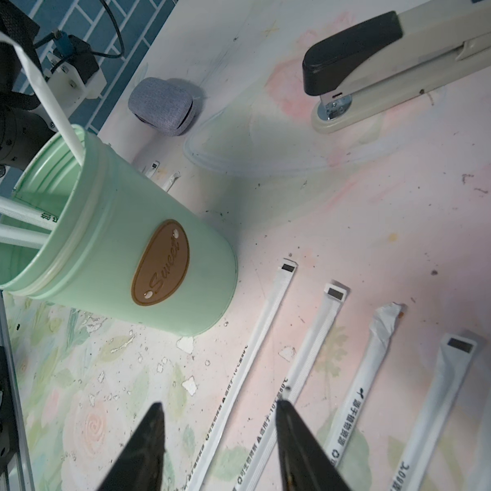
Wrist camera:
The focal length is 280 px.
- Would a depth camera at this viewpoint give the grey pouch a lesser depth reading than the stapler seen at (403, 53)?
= no
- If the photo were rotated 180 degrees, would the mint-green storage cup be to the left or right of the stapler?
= right
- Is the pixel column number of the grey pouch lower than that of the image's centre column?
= yes
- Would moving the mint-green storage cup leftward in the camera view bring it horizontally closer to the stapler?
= no
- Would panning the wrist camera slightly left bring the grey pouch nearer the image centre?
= yes
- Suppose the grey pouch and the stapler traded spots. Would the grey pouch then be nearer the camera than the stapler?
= yes
